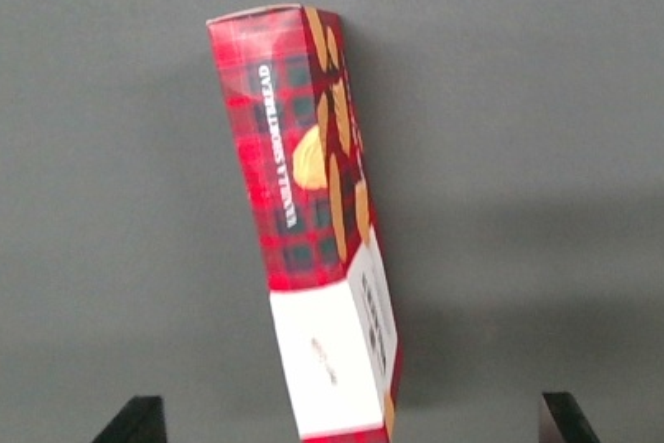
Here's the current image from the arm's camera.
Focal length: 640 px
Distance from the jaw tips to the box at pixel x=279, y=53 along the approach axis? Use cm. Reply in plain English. Still 10.6 cm.
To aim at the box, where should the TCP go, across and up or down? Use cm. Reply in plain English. 3.3 cm to the left and 9.1 cm up to line up with the box.
